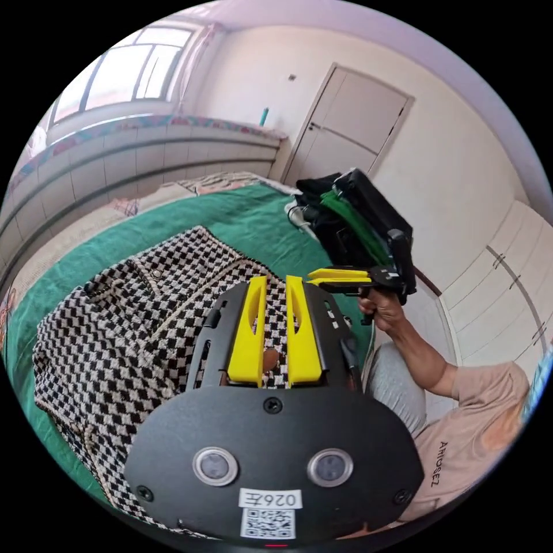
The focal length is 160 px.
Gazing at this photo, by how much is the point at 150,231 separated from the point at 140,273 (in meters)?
0.20

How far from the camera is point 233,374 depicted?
62 millimetres

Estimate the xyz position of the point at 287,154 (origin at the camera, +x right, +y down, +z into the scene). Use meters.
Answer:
(0.136, -1.976, 2.088)

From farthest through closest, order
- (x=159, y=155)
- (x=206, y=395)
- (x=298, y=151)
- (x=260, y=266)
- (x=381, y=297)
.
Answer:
1. (x=298, y=151)
2. (x=159, y=155)
3. (x=260, y=266)
4. (x=381, y=297)
5. (x=206, y=395)

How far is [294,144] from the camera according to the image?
6.400ft

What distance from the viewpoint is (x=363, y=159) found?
1693 mm

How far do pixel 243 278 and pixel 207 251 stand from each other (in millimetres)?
146

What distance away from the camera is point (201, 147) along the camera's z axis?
3.598ft

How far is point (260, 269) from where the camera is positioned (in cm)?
45.6

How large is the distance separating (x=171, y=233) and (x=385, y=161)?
2565mm

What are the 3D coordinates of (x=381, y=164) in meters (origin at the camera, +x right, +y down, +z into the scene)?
(1.401, -1.580, 1.604)

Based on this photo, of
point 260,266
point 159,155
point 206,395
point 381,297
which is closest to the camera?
point 206,395

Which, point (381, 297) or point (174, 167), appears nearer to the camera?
point (381, 297)

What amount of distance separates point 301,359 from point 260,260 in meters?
0.47

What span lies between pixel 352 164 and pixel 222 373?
2648 millimetres

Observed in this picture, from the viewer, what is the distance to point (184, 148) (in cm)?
96.2

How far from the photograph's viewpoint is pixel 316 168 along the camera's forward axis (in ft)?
6.76

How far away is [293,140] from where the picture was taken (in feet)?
6.31

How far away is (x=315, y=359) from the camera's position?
0.07 metres

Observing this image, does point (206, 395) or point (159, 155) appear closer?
point (206, 395)

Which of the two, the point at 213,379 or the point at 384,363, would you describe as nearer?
the point at 213,379

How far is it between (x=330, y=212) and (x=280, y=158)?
7.630 ft

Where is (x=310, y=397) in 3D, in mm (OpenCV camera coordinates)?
(12, 42, 48)
